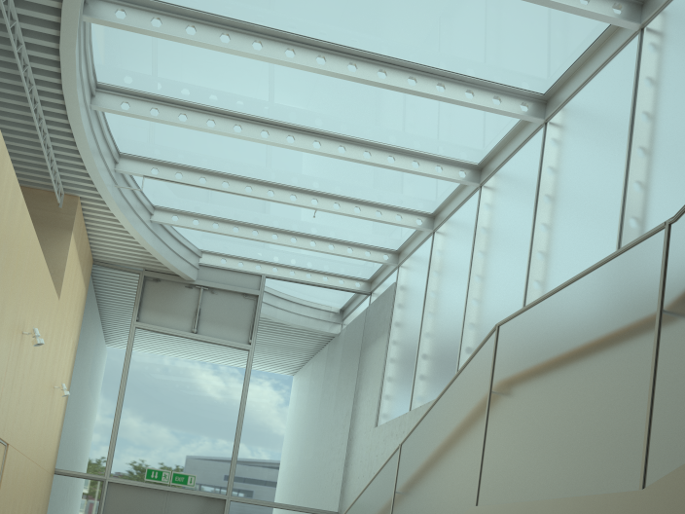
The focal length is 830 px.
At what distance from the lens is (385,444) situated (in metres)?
11.9

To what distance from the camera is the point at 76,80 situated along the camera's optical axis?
8.54m

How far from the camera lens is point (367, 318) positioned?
49.2ft

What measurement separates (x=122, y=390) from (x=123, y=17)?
22.7 ft

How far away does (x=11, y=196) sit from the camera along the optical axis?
292 inches

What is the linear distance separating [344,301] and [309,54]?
7109 millimetres

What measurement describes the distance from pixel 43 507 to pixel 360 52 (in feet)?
26.9

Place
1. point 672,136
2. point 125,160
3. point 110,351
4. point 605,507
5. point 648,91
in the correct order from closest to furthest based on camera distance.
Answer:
point 605,507 → point 672,136 → point 648,91 → point 125,160 → point 110,351

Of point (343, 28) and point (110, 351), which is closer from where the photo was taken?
point (343, 28)

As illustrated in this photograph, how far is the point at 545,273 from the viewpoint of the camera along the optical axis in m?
8.00

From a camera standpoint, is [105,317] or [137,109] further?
[105,317]

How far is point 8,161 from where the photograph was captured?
23.5 ft

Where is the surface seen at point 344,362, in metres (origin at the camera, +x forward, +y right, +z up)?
(14.78, 0.04, -1.85)

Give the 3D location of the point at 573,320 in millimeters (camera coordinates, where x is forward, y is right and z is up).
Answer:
(3658, 1019, -274)

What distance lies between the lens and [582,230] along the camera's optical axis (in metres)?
7.46

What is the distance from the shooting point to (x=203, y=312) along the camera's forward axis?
14535mm

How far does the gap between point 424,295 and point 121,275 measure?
17.9 ft

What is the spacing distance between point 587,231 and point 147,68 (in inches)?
189

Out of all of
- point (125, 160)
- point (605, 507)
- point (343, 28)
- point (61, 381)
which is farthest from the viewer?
point (61, 381)

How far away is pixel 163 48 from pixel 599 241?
15.2 feet

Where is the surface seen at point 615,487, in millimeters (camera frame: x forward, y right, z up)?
(2940, 1019, -835)

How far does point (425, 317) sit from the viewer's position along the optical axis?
11547 mm
